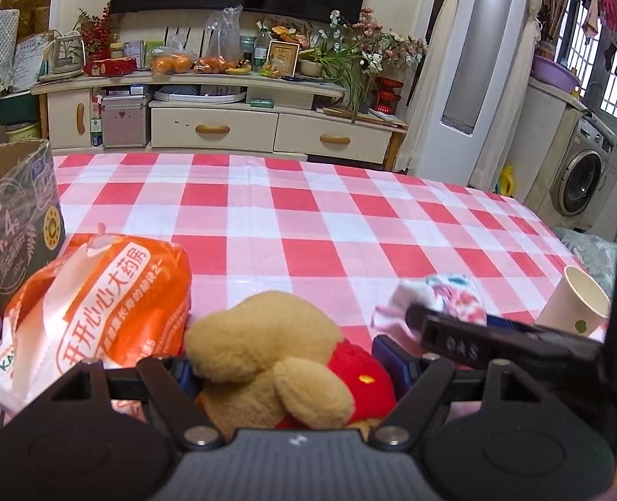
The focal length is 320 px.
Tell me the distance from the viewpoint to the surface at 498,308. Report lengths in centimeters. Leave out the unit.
28.2
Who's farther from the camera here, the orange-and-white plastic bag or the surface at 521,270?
surface at 521,270
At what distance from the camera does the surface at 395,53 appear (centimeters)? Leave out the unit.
122.2
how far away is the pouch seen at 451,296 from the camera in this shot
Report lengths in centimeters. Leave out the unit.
21.7
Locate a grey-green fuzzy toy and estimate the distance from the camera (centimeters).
no grey-green fuzzy toy in this image
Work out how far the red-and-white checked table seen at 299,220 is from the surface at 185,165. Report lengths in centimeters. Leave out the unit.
18.0
